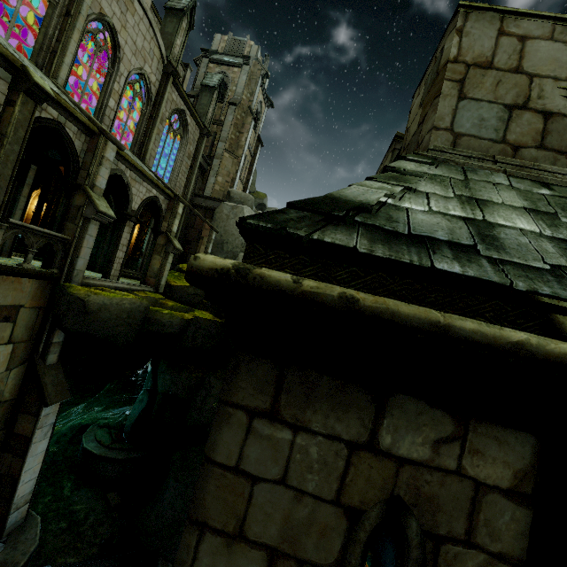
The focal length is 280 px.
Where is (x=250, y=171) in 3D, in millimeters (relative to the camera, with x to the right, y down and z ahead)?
(-3668, -12372, 31297)

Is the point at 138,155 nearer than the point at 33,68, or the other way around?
the point at 33,68

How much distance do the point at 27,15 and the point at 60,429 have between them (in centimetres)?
2728

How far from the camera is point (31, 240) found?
8883mm

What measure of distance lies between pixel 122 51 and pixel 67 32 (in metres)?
3.56

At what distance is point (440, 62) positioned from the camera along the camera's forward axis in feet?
10.8

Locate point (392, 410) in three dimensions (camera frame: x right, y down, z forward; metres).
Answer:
(0.58, 0.67, 1.49)

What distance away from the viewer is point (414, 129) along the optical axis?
3.84 m

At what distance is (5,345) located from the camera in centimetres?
893

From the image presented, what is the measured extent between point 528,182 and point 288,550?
3.31 m

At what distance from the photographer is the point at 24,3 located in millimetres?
19125

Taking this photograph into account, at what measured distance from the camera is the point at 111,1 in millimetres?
12953

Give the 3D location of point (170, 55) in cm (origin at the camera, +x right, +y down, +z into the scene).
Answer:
(-685, -1384, 1720)

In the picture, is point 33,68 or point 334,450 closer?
point 334,450

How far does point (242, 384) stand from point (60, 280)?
11.3m

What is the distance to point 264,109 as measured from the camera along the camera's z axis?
31781mm

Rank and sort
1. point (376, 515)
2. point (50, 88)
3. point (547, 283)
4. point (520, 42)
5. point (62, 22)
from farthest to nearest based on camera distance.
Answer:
1. point (62, 22)
2. point (50, 88)
3. point (520, 42)
4. point (547, 283)
5. point (376, 515)

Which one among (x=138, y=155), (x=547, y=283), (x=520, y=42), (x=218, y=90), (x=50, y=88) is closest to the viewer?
(x=547, y=283)

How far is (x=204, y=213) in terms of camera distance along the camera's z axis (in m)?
25.4

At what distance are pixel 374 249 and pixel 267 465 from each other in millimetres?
1304

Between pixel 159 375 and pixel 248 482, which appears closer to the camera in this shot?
pixel 248 482

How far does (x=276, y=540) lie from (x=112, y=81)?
18.9 m

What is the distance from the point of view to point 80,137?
10.1 m
